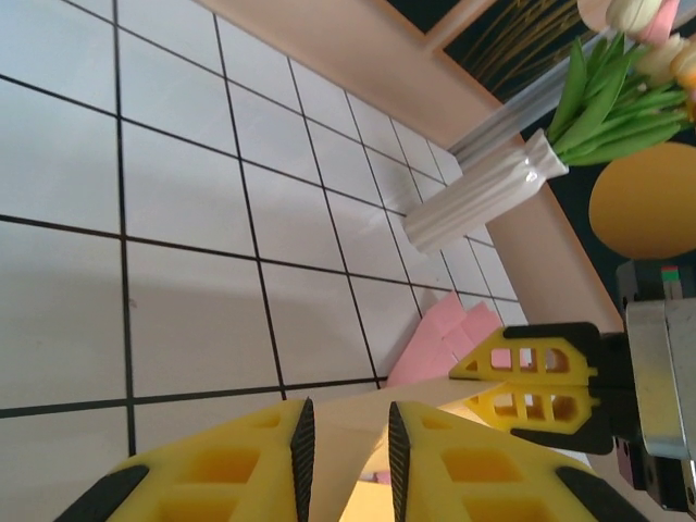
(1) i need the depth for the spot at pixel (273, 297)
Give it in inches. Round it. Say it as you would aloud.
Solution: thirteen inches
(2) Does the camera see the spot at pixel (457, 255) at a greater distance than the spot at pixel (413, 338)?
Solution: yep
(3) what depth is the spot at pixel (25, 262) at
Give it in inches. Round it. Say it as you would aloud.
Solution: nine inches
